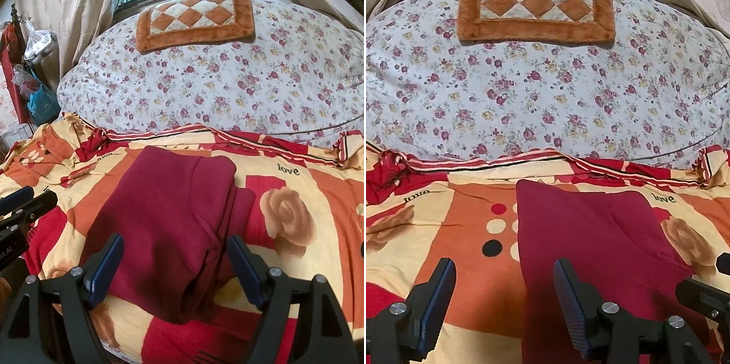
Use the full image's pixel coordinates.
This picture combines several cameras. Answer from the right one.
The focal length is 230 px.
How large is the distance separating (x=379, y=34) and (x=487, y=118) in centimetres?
43.2

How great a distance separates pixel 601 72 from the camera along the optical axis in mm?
534

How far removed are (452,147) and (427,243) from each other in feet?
0.911

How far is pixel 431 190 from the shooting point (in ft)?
1.374

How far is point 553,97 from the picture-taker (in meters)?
0.527

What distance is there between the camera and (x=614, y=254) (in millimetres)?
228

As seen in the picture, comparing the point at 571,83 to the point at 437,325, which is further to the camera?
the point at 571,83

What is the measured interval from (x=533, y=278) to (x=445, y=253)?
0.146m

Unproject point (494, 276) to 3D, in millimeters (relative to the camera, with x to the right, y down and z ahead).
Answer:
(-61, 111, 256)

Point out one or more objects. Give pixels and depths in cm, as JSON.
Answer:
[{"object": "big floral quilt", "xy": [524, 100], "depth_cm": 51.6}, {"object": "dark red garment", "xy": [585, 252], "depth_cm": 22.6}, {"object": "orange checked mat", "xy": [535, 9], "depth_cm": 47.4}]

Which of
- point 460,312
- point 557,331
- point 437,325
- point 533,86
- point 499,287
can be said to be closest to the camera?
point 437,325

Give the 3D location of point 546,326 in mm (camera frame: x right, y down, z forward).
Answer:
(3, 115, 162)

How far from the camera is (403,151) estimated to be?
48.9 centimetres

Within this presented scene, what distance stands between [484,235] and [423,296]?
0.825 feet

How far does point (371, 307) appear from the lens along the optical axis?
0.183 meters

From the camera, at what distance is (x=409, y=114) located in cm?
49.0

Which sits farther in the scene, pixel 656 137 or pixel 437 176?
pixel 656 137

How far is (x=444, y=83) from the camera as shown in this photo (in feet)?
1.671
